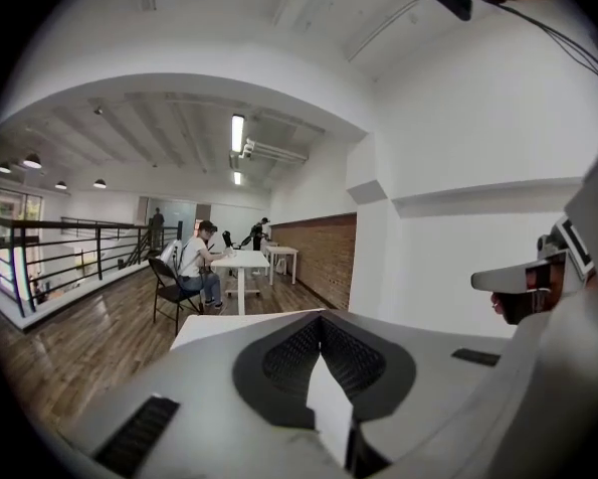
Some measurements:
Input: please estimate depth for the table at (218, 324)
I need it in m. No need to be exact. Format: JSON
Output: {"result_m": 0.46}
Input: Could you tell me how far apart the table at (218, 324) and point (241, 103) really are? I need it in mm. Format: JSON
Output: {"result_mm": 2442}
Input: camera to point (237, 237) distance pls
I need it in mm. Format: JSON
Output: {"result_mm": 3883}
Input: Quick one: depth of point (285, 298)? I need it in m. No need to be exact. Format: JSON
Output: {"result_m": 2.14}
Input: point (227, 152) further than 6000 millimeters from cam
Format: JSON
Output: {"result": false}
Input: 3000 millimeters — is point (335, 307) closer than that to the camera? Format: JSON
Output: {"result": true}
